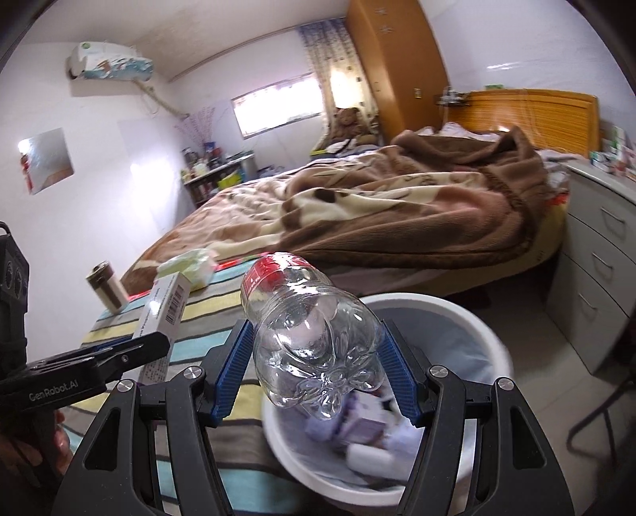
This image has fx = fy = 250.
viewer distance to the spot at (297, 75) (centimetres)	208
distance between the spot at (264, 201) and the spot at (362, 400) (centimetres)	102
nearer the camera, the spot at (399, 276) or the spot at (362, 400)	spot at (362, 400)
